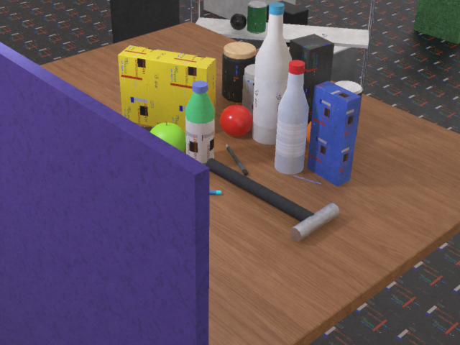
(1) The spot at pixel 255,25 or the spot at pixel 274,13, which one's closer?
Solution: The spot at pixel 274,13
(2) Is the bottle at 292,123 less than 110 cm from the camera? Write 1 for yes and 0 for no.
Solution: 0
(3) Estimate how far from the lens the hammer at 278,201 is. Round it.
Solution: 130 cm
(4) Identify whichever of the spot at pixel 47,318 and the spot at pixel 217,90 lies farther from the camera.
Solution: The spot at pixel 217,90
